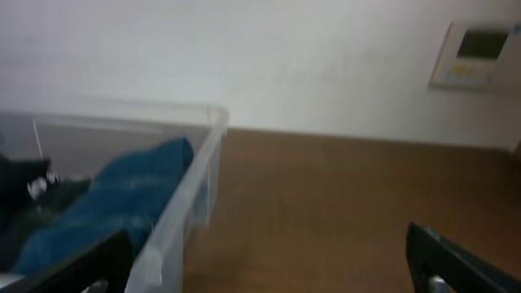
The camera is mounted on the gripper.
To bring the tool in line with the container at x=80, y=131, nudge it left.
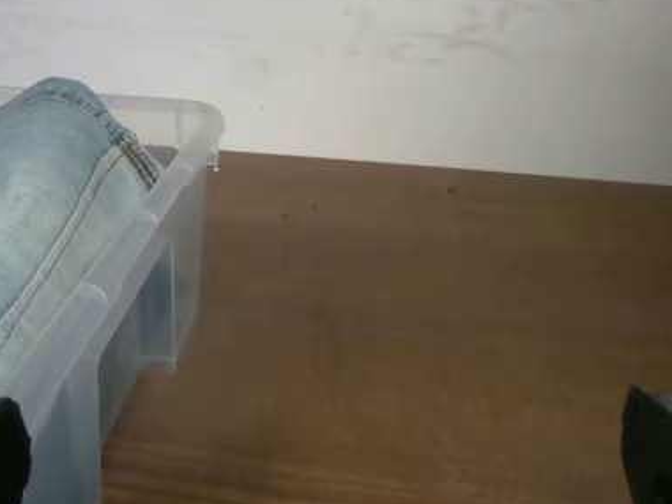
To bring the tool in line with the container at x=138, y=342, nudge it left.
